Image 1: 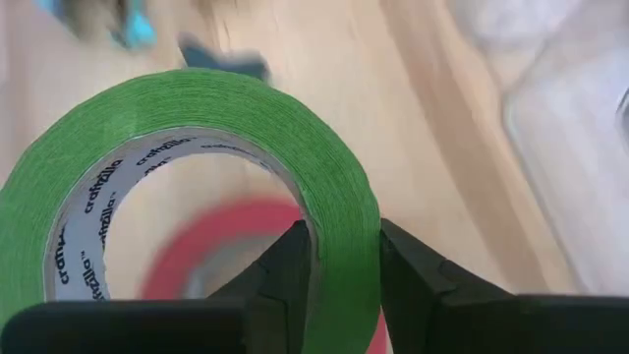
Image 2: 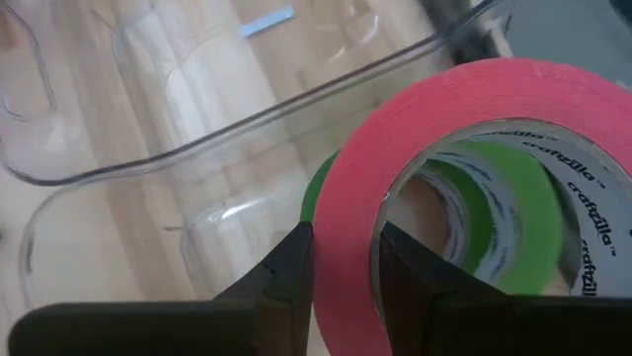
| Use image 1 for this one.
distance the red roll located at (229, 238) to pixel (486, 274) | 14.1 centimeters |
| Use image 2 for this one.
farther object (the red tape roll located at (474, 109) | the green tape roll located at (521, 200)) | the green tape roll |
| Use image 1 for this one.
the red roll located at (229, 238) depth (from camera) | 18.0 centimeters |
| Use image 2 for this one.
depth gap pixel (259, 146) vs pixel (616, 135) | 14.1 centimeters |
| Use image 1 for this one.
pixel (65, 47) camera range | 21.5 centimeters |
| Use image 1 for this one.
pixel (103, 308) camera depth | 3.4 centimeters |
